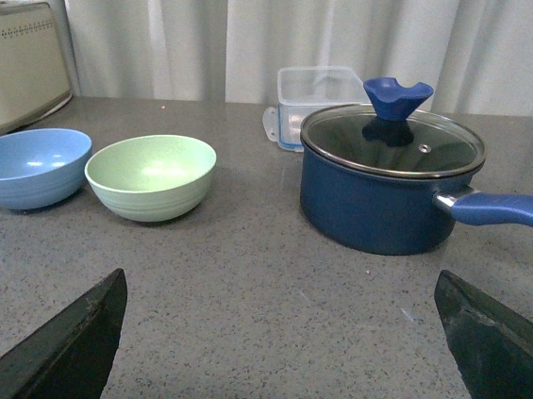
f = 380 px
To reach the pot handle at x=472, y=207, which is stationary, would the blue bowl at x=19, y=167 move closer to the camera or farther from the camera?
Closer.
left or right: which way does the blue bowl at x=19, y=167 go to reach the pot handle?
Right.
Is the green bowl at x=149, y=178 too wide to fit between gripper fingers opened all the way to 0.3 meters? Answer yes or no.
No.
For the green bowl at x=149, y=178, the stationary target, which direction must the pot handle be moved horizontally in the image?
Left.
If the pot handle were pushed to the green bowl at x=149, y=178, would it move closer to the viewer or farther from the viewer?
Farther.
